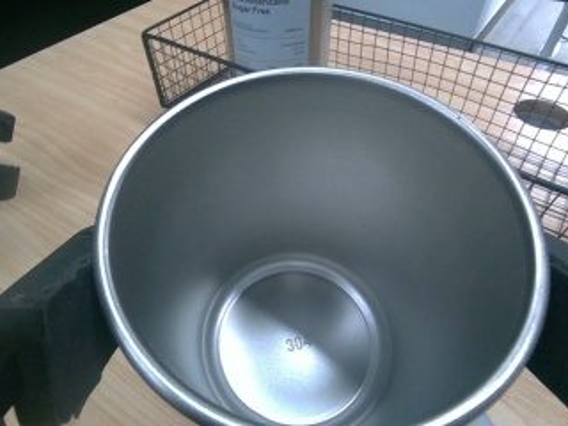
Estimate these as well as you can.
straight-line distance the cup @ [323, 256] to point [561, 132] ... 31.1 cm
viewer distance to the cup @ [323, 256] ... 12.2 cm
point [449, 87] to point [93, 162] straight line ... 35.7 cm
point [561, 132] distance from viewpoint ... 32.7 cm
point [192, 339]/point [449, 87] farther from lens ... Point [449, 87]
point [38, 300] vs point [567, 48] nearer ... Point [38, 300]
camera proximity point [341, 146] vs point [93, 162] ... Point [341, 146]
